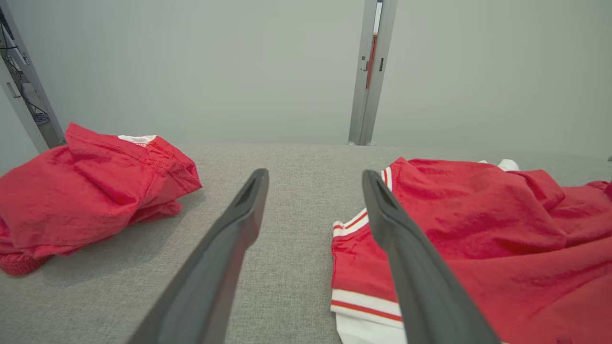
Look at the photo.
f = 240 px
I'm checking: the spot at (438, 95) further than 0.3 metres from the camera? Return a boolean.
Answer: True
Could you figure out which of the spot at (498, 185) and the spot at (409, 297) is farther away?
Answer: The spot at (498, 185).
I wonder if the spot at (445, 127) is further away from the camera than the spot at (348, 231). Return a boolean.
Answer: True
